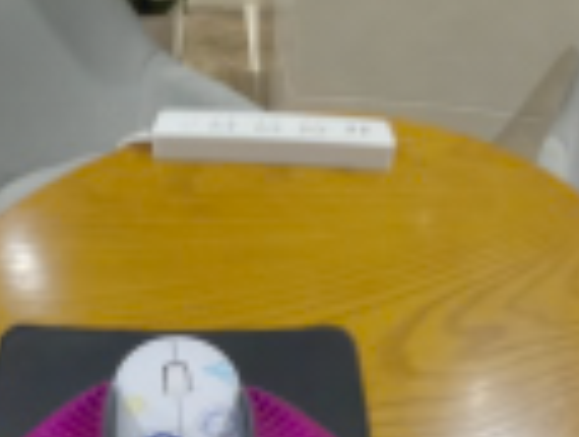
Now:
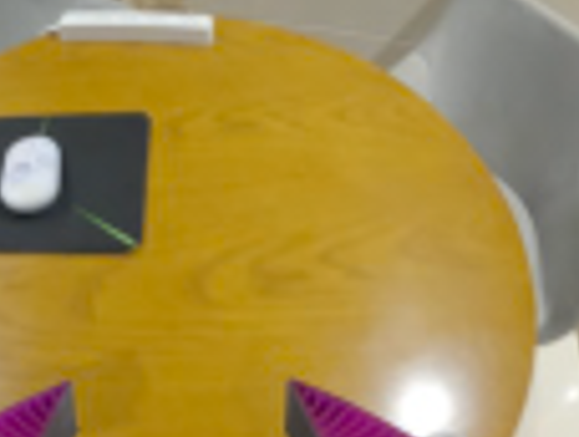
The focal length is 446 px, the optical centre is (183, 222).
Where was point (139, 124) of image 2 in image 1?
[335, 353]
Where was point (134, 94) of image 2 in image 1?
[307, 279]
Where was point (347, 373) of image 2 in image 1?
out of view
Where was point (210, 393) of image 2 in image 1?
out of view
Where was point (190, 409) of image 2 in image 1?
out of view
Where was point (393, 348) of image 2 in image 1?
out of view
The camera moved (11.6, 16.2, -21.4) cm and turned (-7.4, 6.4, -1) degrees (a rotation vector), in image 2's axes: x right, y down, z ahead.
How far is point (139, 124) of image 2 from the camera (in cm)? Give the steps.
In image 1: (335, 353)
Lens distortion: too large to triangulate
Depth ≈ 50.0 cm
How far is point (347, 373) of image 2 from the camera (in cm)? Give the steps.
In image 1: out of view, so can't triangulate
Depth ≈ 32.3 cm
